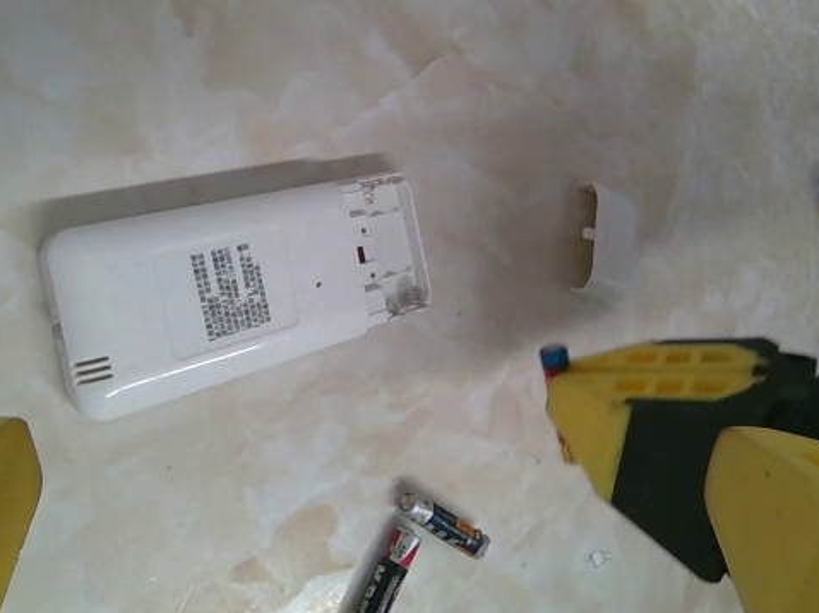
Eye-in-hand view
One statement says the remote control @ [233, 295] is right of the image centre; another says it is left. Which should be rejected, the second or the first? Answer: The first
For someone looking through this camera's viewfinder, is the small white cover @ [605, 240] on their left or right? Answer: Right
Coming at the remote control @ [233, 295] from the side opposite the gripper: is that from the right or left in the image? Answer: Left
